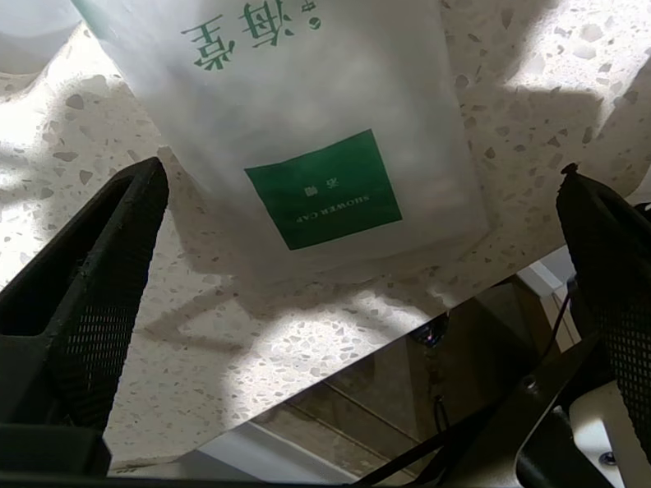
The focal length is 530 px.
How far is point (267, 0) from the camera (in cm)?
9.8
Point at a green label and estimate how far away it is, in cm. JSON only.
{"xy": [324, 190], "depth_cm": 12.3}
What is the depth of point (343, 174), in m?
0.12
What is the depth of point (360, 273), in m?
0.16
